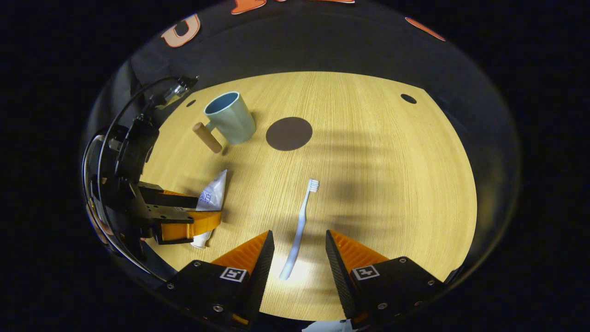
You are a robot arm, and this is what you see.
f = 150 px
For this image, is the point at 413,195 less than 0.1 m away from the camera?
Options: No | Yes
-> No
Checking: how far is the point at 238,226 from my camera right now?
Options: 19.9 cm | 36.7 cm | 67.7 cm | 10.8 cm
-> 19.9 cm
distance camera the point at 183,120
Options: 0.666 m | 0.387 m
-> 0.387 m
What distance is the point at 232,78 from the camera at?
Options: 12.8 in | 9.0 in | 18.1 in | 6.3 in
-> 18.1 in
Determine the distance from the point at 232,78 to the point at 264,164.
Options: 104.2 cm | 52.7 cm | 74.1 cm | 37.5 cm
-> 52.7 cm
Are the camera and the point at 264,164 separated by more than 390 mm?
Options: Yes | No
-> No
